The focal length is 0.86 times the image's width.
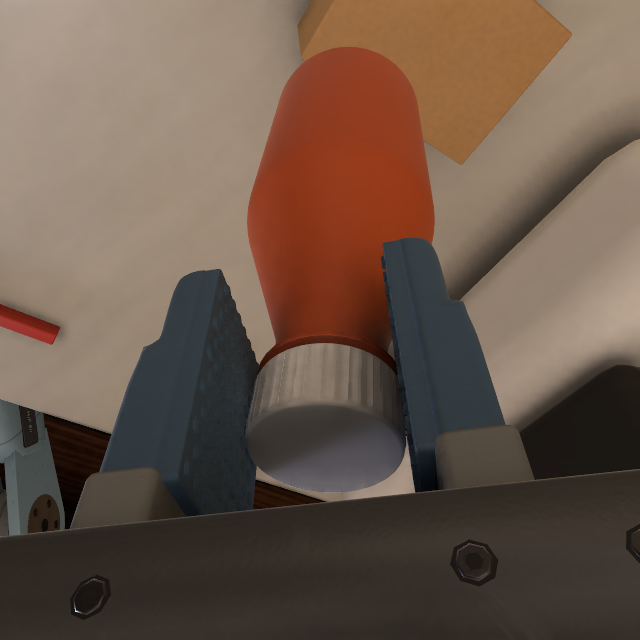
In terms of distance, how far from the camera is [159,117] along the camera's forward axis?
514 mm

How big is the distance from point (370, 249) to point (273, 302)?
28 millimetres

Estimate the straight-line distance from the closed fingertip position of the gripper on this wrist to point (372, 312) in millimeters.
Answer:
13

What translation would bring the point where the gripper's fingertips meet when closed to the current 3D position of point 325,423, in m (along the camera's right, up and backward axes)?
(0.002, -0.021, 0.021)

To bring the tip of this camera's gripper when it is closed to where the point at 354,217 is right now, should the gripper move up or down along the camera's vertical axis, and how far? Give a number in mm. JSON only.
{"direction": "up", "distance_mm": 26}

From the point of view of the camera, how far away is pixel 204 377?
100 mm

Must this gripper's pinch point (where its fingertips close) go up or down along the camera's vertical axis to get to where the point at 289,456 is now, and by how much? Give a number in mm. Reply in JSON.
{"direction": "down", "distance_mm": 30}

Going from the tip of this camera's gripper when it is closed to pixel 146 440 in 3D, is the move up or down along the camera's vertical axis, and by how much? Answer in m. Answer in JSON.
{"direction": "down", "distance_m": 0.019}

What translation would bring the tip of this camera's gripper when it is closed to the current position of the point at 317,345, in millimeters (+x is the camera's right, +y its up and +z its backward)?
(0, -6, 15)

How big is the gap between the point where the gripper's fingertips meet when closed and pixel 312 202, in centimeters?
3.4

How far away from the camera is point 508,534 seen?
0.197 ft

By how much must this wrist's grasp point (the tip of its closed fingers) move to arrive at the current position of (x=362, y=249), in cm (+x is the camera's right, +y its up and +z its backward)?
(1.1, 1.7, -0.8)

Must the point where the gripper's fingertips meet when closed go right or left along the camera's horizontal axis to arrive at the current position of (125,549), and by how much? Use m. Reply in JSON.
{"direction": "left", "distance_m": 0.023}

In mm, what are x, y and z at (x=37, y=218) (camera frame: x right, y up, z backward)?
(-292, 105, -574)

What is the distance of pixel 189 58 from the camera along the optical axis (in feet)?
1.583

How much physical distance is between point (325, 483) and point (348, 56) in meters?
0.160

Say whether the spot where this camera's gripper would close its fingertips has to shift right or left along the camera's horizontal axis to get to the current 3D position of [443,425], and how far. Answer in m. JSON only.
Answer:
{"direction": "right", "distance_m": 0.018}

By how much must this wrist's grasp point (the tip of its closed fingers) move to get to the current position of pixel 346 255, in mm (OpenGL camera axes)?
(7, 16, -6)

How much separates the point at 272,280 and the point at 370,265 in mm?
26

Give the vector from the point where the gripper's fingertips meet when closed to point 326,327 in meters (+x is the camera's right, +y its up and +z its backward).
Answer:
(0.002, -0.002, 0.007)
